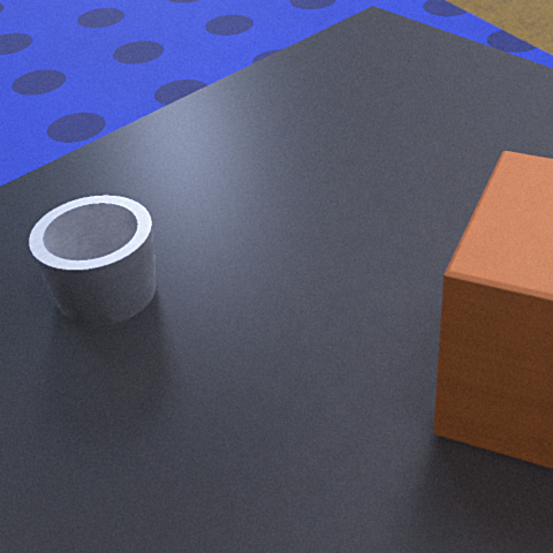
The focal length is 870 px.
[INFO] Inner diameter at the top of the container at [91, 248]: 26 millimetres
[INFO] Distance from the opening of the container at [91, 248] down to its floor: 17 millimetres
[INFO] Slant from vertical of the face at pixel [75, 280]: 5°
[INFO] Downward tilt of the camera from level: 40°
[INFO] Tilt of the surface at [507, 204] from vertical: 90°
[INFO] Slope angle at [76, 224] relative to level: 85°
